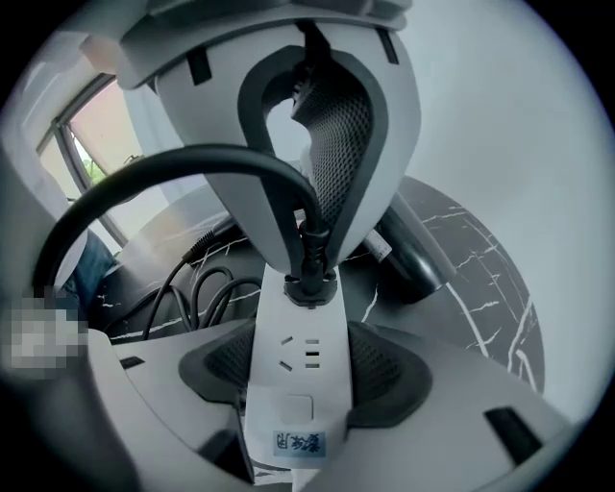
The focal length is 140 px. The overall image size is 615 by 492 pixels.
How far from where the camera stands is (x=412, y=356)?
0.093ft

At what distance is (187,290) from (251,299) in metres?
0.083

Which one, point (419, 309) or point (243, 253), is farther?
point (243, 253)

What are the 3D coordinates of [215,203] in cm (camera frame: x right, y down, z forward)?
(-18.8, -8.8, 26.4)

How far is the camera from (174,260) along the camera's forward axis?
0.544 feet

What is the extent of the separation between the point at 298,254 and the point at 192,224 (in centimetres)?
25.1

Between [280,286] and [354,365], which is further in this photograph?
[280,286]

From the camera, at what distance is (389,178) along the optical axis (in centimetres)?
6.3

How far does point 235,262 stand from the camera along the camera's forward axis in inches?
6.04

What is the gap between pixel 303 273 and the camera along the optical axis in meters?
0.073

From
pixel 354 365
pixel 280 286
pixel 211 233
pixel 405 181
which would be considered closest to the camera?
pixel 354 365

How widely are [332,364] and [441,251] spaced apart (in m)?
0.110

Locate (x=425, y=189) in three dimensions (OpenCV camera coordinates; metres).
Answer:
(0.267, -0.127, 0.262)

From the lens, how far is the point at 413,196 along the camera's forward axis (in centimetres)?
24.0

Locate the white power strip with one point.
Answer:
(278, 384)

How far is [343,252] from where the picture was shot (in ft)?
0.273

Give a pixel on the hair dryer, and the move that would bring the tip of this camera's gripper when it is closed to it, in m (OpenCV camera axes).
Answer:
(412, 251), offset (0.083, -0.049, -0.015)

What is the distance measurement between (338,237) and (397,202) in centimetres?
7.8

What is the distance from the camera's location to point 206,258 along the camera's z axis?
15.9 centimetres
